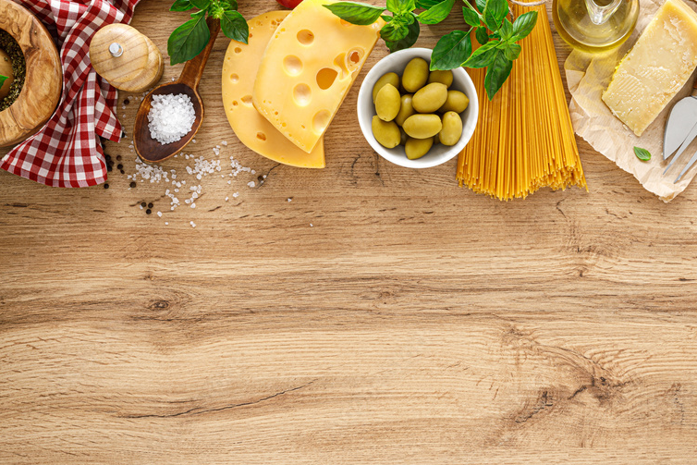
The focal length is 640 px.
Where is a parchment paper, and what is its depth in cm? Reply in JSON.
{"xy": [652, 140], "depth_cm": 55.7}
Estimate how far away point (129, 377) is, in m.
0.580
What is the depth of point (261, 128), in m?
0.545
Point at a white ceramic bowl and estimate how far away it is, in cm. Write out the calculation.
Pixel: (399, 150)
Edges: (363, 80), (468, 141)
Span in pixels = sqrt((468 - 363)^2 + (141 - 80)^2) = 121 px
Actual span ≈ 9.6 cm
Depth = focal length * actual span / span in pixels = 640 * 9.6 / 121 = 50.8 cm
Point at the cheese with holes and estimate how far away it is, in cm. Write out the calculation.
Pixel: (311, 70)
Edges: (281, 131), (335, 15)
Span in pixels = sqrt((335 - 281)^2 + (131 - 15)^2) = 128 px
Actual span ≈ 10.5 cm
Depth = focal length * actual span / span in pixels = 640 * 10.5 / 128 = 52.5 cm
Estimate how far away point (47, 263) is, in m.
0.575
